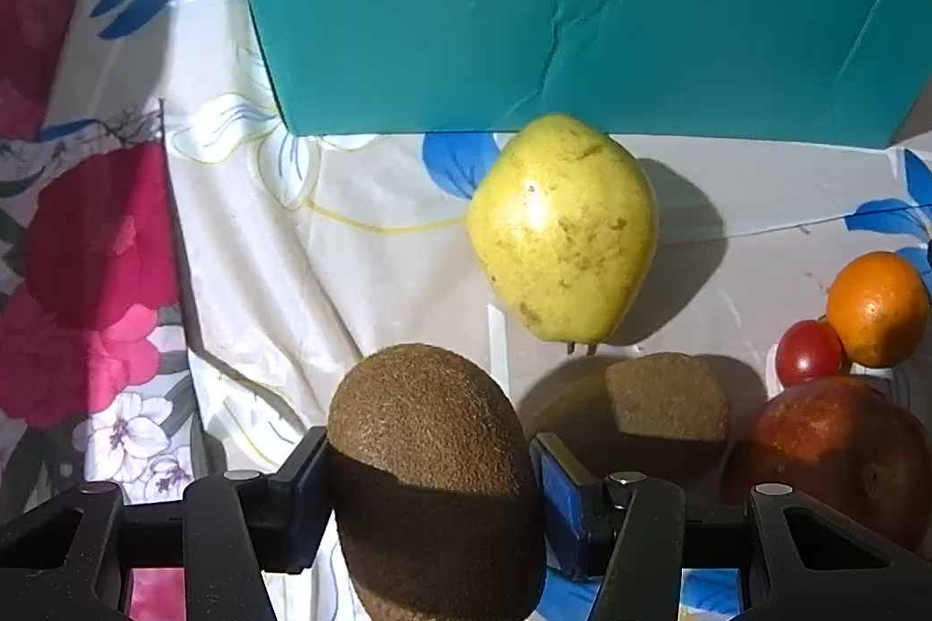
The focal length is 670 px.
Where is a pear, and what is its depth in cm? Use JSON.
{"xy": [564, 210], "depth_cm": 18.7}
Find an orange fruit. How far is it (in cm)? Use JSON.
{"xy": [876, 306], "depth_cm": 19.2}
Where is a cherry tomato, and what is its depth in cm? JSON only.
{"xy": [807, 350], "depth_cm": 20.1}
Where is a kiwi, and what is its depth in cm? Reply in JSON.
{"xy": [653, 415], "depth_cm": 17.8}
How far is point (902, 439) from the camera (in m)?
0.147
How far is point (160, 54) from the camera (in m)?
0.305
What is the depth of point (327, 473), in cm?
12.7
